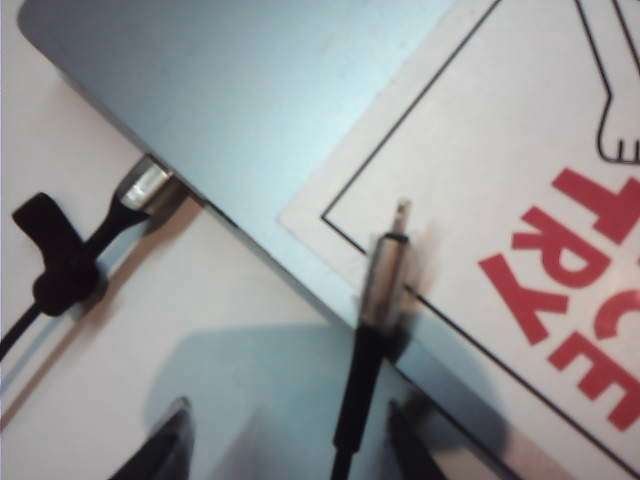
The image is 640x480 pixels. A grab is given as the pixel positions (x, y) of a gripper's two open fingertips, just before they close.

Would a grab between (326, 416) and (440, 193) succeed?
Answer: No

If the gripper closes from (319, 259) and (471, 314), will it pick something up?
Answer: Yes

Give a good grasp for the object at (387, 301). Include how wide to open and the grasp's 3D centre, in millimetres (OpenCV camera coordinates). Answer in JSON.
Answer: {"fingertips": [[314, 286], [461, 325]], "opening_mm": 31, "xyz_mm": [11, 13, 91]}

